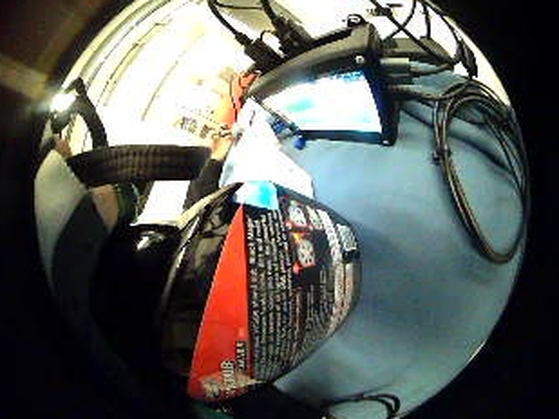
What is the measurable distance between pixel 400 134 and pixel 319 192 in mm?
108

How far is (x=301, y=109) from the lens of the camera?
12.0cm

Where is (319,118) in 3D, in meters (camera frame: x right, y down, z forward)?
(0.041, -0.094, 0.123)

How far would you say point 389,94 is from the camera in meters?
0.09

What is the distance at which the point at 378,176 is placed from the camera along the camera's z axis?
0.358 feet

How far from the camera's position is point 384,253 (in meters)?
0.10

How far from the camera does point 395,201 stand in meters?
0.10

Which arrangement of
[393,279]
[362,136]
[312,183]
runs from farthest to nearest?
[312,183], [362,136], [393,279]

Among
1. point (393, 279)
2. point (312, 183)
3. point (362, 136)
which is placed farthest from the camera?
point (312, 183)

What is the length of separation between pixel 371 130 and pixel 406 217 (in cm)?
8.3

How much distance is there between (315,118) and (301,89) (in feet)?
0.14

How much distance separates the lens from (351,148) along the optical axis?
0.13m

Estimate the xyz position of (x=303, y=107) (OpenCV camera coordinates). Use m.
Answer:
(0.023, -0.100, 0.115)

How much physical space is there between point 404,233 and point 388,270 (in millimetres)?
32

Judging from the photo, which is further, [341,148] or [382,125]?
[341,148]

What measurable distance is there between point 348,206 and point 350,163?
0.05m

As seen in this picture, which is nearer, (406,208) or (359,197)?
(406,208)

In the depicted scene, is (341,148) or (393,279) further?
(341,148)

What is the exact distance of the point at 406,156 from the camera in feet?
0.30

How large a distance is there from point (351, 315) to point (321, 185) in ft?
0.46

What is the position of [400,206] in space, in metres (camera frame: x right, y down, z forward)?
(0.100, -0.001, 0.091)

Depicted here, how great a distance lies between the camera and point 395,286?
0.08 meters

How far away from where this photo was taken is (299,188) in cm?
15.2
